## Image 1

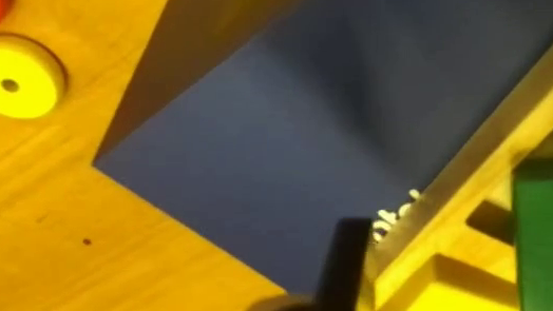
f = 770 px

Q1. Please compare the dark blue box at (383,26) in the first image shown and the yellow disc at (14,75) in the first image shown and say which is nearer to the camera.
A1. the dark blue box

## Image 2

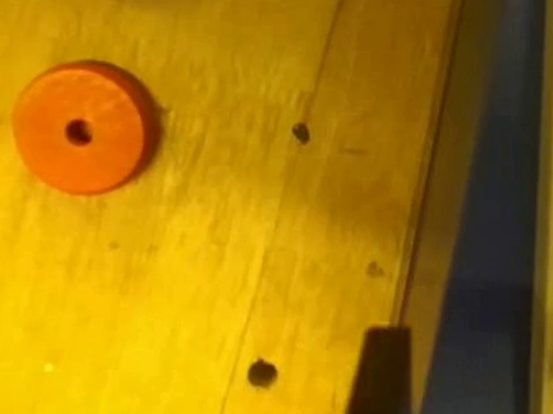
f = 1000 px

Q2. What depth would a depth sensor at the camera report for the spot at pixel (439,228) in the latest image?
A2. 20.7 centimetres

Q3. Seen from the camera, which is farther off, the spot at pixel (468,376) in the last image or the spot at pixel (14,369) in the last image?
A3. the spot at pixel (14,369) in the last image

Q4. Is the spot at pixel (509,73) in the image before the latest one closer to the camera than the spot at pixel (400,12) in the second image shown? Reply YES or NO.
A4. YES

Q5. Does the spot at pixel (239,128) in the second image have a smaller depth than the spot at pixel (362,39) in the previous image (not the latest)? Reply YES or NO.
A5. NO

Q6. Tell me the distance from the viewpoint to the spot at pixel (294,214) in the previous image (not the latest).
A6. 20.4 centimetres

